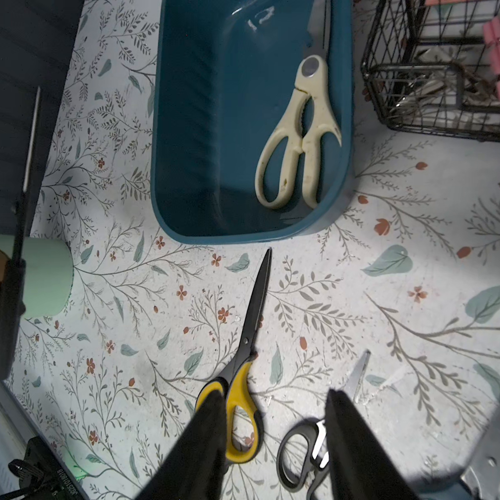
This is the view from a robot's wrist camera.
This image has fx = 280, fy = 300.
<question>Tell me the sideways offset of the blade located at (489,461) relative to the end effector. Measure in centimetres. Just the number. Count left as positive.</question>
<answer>-11.9</answer>
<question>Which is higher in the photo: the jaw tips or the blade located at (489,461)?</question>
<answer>the jaw tips</answer>
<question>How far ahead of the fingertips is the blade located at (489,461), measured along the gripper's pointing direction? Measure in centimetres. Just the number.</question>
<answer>3.0</answer>
